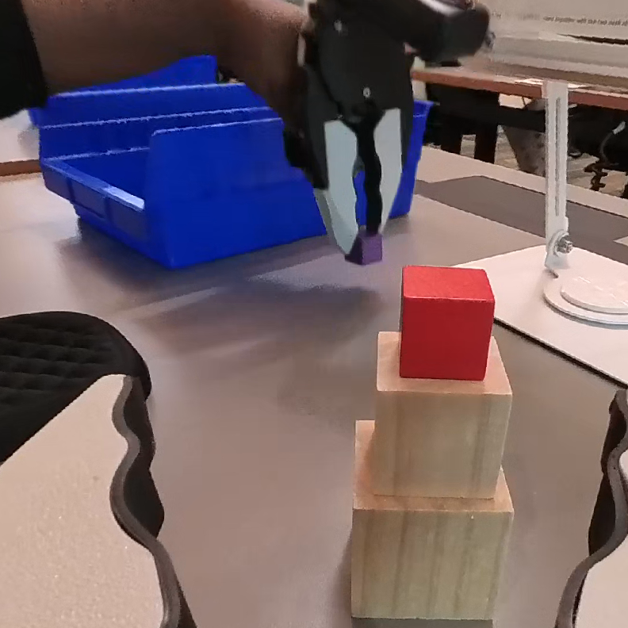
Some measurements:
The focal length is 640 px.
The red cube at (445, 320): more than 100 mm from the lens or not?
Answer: yep
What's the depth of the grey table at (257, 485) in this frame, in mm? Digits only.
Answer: 277
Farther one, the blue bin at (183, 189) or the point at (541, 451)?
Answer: blue bin at (183, 189)
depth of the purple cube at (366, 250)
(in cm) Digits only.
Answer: 47.1
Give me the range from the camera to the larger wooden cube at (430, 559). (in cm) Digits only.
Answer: 19.4
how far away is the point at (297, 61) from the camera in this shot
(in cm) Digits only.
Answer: 43.1
